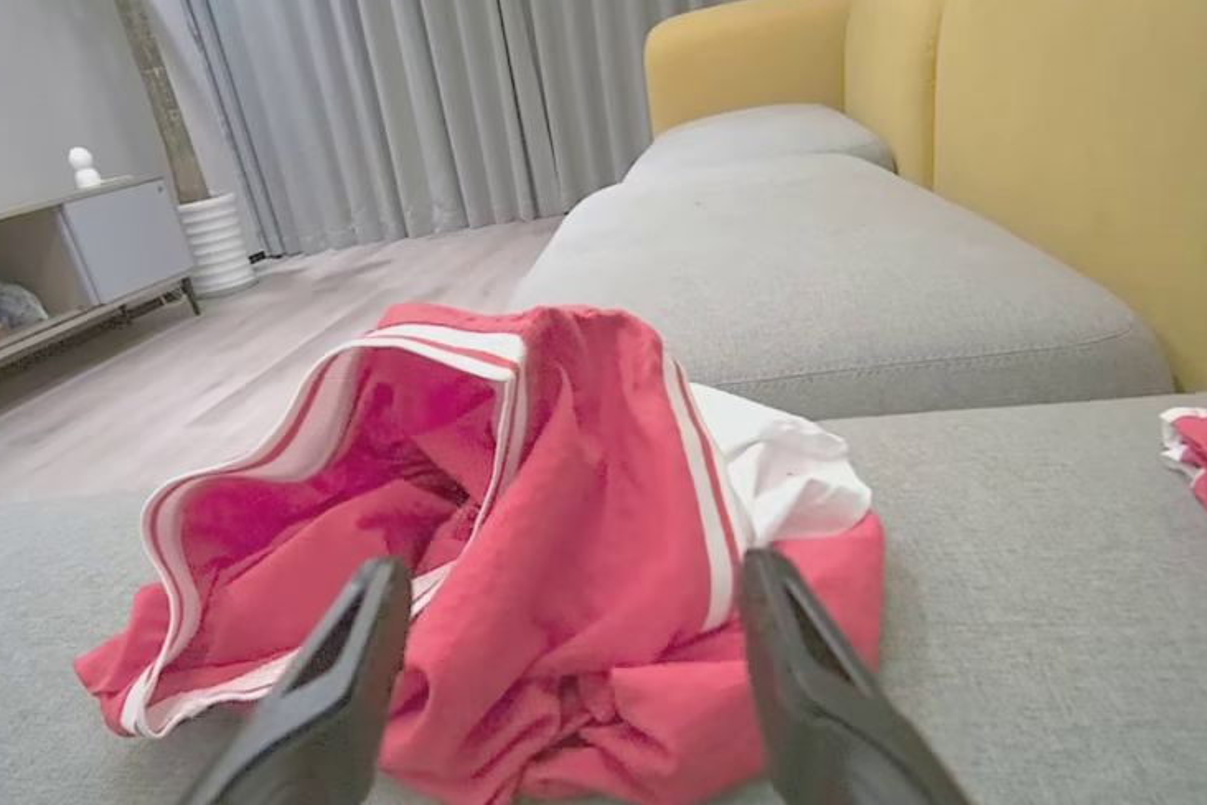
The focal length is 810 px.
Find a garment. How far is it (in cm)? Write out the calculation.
Position in the image: (530, 548)
Edge pixels: (444, 802), (557, 307)
Span in the image = √((557 − 444)² + (802 − 307)²) = 508 px
Physical span ≈ 13.2 cm
Distance = focal length × physical span / span in the image = 810 × 13.2 / 508 = 21.0 cm
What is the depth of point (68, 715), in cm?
28.2
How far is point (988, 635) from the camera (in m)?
0.24
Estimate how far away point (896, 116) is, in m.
1.63
